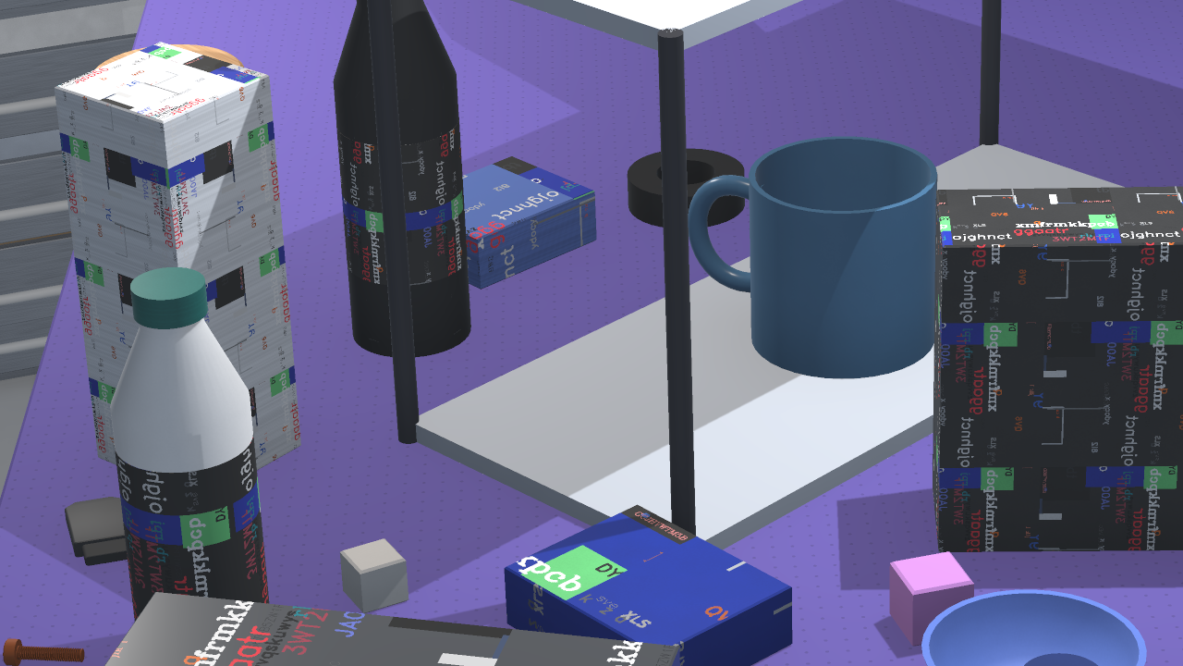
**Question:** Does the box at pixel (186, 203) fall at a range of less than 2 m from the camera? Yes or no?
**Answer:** Yes

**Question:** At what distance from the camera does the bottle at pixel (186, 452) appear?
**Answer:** 1.33 m

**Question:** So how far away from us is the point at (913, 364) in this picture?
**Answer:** 1.59 m

